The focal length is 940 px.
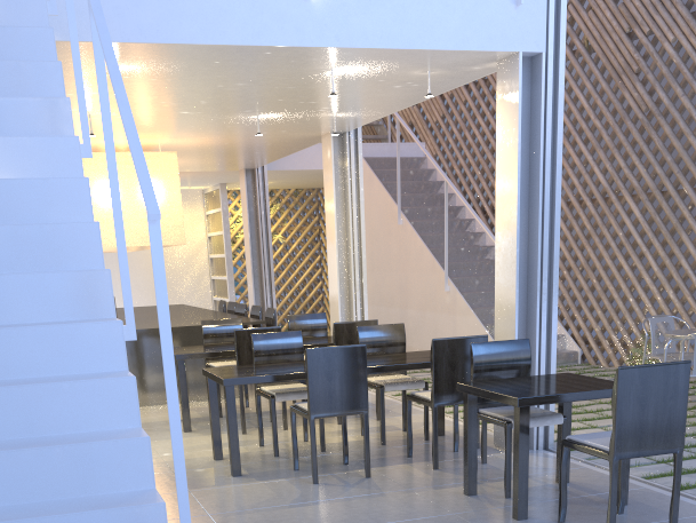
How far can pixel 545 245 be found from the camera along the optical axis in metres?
3.26

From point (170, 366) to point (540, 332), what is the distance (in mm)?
2053

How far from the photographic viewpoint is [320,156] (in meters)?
7.08

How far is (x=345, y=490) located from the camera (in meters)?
2.79

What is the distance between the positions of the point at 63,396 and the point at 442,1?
74.7 inches

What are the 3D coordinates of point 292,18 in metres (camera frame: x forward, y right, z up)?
(2.99, -0.15, 0.63)

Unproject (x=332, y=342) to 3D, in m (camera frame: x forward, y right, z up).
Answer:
(4.13, -0.07, -0.34)

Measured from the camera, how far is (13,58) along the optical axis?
2533 mm

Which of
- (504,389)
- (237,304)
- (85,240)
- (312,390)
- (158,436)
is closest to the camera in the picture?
(85,240)

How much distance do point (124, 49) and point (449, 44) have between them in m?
0.94

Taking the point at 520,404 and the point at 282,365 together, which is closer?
the point at 520,404

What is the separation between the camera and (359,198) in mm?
5039

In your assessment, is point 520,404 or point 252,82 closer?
point 520,404

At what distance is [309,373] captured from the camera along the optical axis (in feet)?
9.44

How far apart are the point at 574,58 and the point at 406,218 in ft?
4.39

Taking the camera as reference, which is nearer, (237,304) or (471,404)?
(471,404)

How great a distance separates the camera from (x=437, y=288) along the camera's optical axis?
6128mm

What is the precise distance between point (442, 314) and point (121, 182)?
2173 mm

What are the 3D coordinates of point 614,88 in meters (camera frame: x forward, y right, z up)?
(5.62, 1.42, 0.86)

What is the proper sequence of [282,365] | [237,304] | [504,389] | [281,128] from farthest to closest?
1. [237,304]
2. [281,128]
3. [282,365]
4. [504,389]

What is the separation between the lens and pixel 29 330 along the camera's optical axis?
1.78 metres

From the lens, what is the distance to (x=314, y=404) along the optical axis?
9.46 feet

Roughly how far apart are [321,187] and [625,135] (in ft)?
12.4
